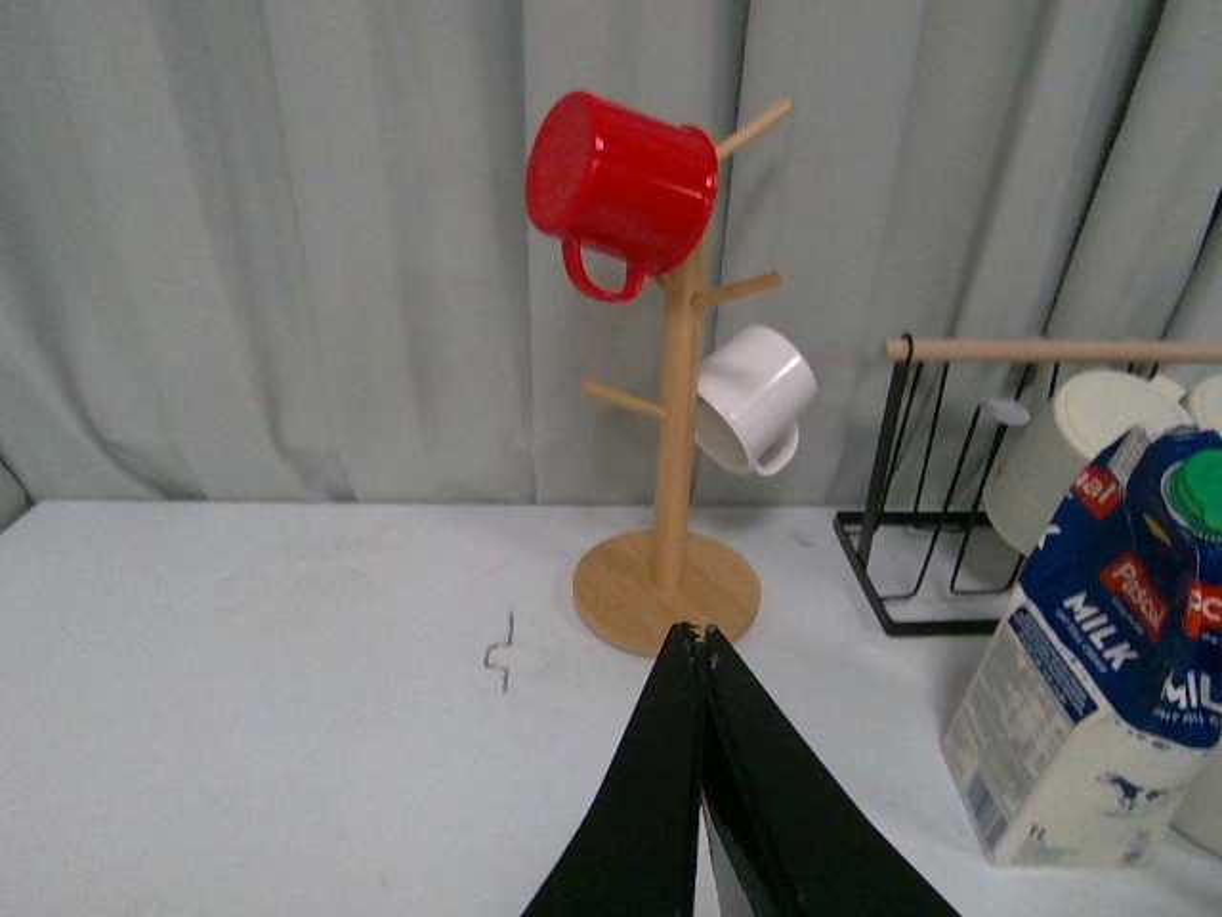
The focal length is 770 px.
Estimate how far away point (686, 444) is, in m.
0.452
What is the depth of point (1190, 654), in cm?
27.3
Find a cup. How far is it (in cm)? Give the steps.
Pixel: (621, 182)
Edge pixels: (585, 292), (643, 114)
Apparent span = sqrt((643 - 585)^2 + (292 - 114)^2) = 187 px
Actual span ≈ 8.4 cm
Depth = focal length * actual span / apparent span = 770 * 8.4 / 187 = 34.6 cm
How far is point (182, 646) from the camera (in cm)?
47.3
